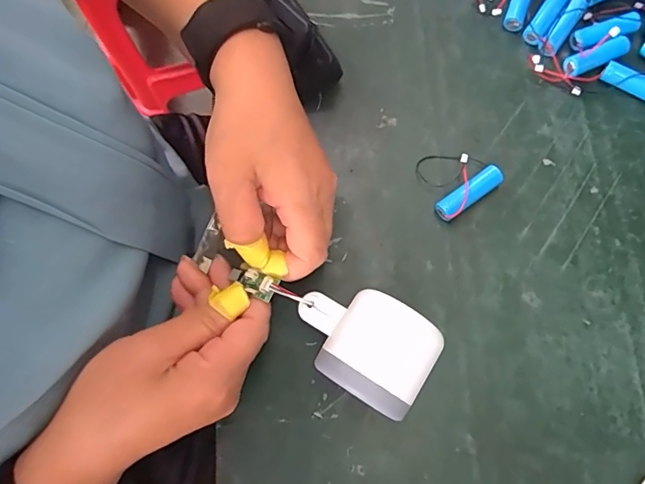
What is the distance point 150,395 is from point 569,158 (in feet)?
0.997

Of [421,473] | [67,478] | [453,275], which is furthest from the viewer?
[453,275]

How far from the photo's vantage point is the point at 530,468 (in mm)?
279

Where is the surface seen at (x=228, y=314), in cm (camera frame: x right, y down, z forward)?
(-5.3, 4.1, 27.4)

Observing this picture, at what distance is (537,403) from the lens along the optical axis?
0.287m

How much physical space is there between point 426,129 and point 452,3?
0.107 m

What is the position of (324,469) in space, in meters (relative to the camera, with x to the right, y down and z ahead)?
(0.002, 0.137, 0.286)

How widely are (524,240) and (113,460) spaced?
27.5 centimetres

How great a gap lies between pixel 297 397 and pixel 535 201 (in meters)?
0.207

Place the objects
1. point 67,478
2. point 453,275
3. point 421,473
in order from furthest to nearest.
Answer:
point 453,275 → point 421,473 → point 67,478

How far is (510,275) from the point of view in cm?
30.8

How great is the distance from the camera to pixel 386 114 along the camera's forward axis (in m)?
0.339

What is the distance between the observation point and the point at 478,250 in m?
0.314

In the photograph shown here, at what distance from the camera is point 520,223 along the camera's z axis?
1.040 ft

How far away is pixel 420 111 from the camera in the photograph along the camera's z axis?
1.111 feet

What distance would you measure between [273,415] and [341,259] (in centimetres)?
10.7

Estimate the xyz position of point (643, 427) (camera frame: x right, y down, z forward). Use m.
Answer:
(0.201, 0.116, 0.280)

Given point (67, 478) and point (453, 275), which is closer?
point (67, 478)

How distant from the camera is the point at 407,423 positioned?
0.291 metres

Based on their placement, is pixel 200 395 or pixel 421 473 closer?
pixel 200 395

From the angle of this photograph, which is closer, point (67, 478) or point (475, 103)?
point (67, 478)

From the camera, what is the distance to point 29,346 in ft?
0.797

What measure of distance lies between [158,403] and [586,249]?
27.9cm
